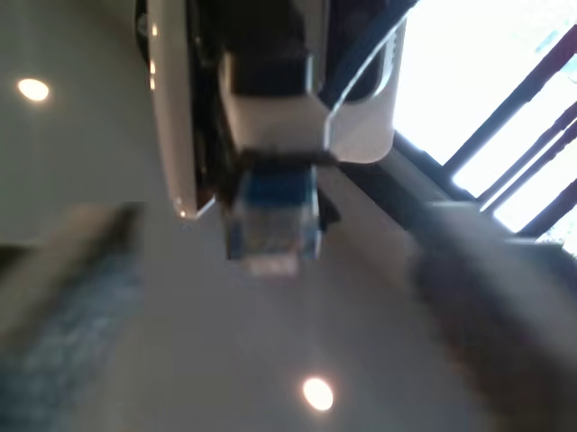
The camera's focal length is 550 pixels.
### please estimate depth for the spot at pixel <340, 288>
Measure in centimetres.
Somewhere near 219 centimetres.

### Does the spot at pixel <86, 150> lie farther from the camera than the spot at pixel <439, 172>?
no

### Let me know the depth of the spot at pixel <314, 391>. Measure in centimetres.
Close to 188 centimetres.

